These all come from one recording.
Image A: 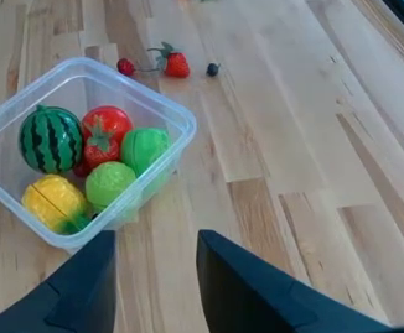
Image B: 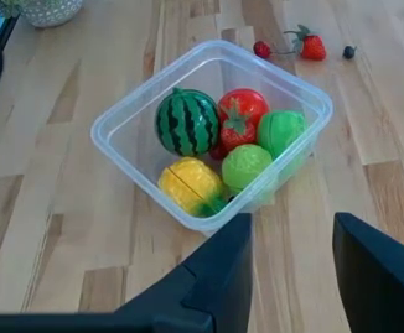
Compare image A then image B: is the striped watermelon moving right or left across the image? right
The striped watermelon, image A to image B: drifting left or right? right
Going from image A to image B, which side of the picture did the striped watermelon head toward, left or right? right
